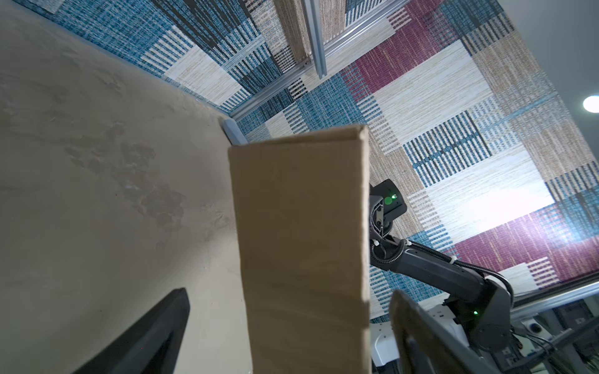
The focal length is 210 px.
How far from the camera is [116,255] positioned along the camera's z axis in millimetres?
241

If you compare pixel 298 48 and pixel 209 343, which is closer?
pixel 209 343

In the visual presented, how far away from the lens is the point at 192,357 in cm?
26.5

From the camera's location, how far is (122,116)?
0.341 meters

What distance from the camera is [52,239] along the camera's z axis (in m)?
0.198

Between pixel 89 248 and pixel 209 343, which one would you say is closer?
pixel 89 248

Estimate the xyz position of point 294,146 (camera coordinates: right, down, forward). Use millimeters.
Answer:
(2, -11, 72)

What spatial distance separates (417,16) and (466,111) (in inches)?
13.38

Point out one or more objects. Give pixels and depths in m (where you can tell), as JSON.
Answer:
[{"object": "wall", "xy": [499, 200], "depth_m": 0.673}, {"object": "ceiling lamp", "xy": [591, 104]}]

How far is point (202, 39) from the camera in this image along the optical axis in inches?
19.66

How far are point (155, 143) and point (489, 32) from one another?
995 mm

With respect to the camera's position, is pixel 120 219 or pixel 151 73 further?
pixel 151 73

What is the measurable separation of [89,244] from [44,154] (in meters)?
0.102

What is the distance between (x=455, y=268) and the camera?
420mm

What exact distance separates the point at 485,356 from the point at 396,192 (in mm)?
344

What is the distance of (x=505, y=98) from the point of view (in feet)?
2.154

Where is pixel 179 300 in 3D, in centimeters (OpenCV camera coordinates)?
(-4.6, 4.8, 8.9)

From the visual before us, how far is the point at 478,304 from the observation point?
1.344 ft
